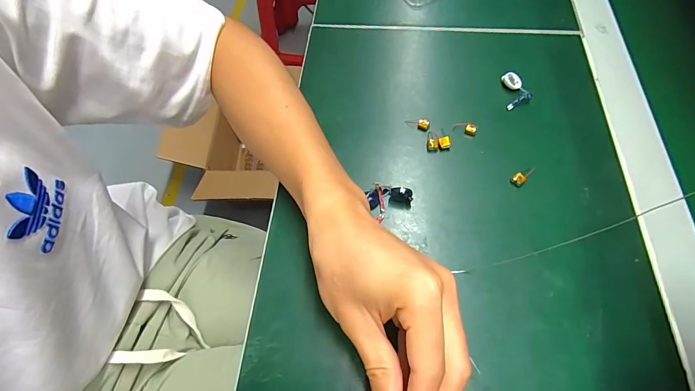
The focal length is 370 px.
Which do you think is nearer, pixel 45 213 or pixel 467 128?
pixel 45 213

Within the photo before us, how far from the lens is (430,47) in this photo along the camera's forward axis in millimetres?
400

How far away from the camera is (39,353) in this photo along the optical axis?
0.283m

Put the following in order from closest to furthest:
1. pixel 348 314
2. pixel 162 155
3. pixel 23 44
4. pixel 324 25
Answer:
pixel 348 314
pixel 23 44
pixel 324 25
pixel 162 155

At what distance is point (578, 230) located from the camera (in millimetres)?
291

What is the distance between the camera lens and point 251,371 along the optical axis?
0.251 m

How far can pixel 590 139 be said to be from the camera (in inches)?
13.16

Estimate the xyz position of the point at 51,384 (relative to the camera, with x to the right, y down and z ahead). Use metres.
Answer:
(-0.242, 0.155, 0.299)

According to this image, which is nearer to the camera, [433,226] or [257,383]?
[257,383]

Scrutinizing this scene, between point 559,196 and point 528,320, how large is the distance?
0.112 metres

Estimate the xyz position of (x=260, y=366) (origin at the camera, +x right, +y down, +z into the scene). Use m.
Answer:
(-0.060, 0.118, 0.252)

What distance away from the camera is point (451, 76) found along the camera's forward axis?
0.377 m

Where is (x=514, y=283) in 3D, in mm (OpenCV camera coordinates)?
(124, 65, 271)

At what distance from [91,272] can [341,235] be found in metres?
0.246

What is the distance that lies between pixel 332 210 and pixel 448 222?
0.110 m

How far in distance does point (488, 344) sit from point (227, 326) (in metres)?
0.313

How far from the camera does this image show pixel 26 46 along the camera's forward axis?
0.237 m

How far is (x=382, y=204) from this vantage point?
1.014ft

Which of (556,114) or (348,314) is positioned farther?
(556,114)

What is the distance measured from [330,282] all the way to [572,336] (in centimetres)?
17.7

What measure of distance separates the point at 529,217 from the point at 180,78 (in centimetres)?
31.2

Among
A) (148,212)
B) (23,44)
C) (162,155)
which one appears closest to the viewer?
(23,44)

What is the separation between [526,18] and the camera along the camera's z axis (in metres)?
0.403
